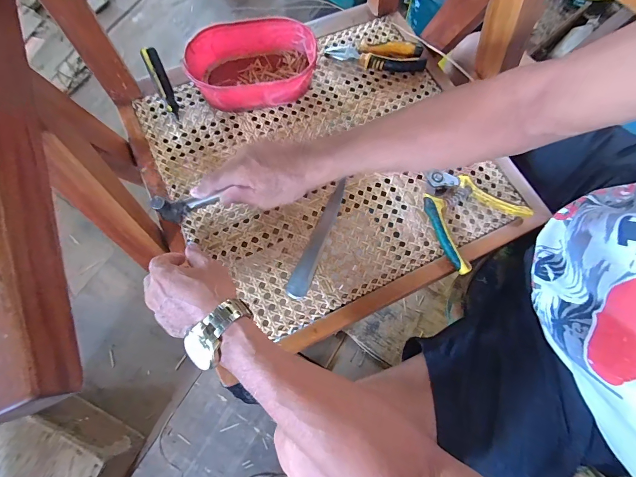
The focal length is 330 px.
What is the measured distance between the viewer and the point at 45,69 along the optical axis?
1.06m

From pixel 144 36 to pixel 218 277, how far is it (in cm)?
122.4

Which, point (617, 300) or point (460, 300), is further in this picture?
point (460, 300)

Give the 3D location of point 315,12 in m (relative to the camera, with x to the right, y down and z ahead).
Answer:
(-0.009, -0.812, 1.191)

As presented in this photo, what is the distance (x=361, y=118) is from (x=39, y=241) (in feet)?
1.45

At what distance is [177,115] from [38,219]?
0.35 meters

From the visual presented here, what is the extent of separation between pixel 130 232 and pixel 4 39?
20.1 centimetres

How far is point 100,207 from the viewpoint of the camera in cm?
35.7

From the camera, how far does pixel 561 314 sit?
31.6 cm

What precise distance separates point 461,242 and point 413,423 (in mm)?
245

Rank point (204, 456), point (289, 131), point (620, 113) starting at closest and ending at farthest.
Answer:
point (620, 113)
point (289, 131)
point (204, 456)

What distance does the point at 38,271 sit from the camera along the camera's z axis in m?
0.19

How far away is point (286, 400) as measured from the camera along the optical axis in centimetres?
30.0

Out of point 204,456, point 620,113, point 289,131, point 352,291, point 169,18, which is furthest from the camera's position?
point 169,18

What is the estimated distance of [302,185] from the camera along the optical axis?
0.39m

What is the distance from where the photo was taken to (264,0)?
3.880ft

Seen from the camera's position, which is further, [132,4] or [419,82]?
[132,4]

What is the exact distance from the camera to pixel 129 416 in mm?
783

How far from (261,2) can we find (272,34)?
2.781 feet

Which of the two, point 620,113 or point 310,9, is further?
point 310,9

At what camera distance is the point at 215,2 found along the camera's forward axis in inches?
46.33

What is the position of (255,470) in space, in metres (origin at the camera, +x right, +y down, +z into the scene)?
(-0.145, 0.537, 0.769)

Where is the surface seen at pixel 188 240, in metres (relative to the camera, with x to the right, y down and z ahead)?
(-0.176, 0.003, 0.450)
